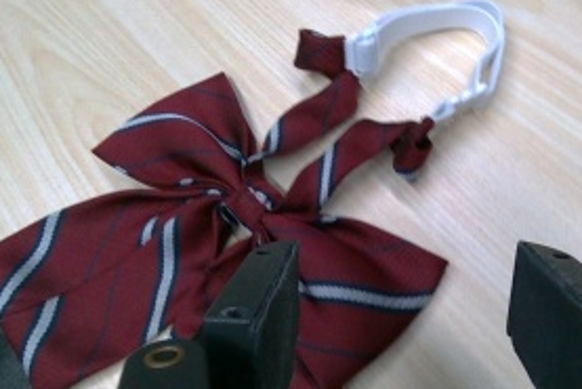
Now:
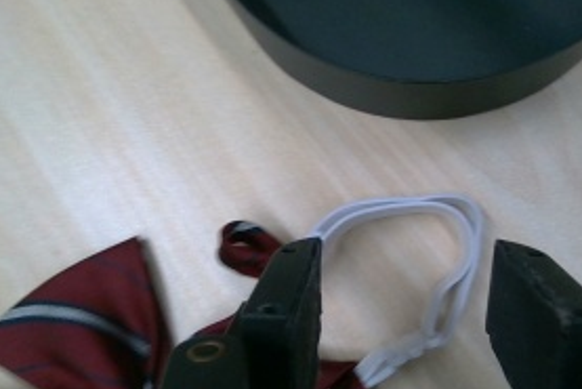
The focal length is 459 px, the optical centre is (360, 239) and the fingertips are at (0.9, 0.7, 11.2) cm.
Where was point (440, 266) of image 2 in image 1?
[474, 57]
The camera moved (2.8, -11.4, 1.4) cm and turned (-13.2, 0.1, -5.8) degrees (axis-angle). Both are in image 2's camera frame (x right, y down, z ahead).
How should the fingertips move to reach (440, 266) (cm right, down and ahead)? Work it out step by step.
In image 1: (474, 57)
Lens distortion: small
Corrected for the turn = (474, 57) rotated by (13.2, -0.1, 5.8) degrees = (514, -65)
Disparity in y = -65 - 266 = -331 px
Pixels from centre = -65 - 239 = -304 px
Depth = (focal length * move down - pixels from centre * move ahead) / disparity = (459 * (-11.4) - (-304) * 1.4) / (-331) = (-5232.6 - (-425.6)) / (-331) = -4807 / (-331) = 14.5 cm
Right of the camera = (x - centre x) * depth / focal length = (440 - 360) * 14.5 / 459 = 2.5 cm
Down from the camera = (y - centre y) * depth / focal length = (266 - 239) * 14.5 / 459 = 0.9 cm
From the fingertips = (right, down, depth) - fingertips = (2.5, 0.9, 14.5) - (0.9, 0.7, 11.2) = (1.6, 0.2, 3.3) cm
Between the fingers? no
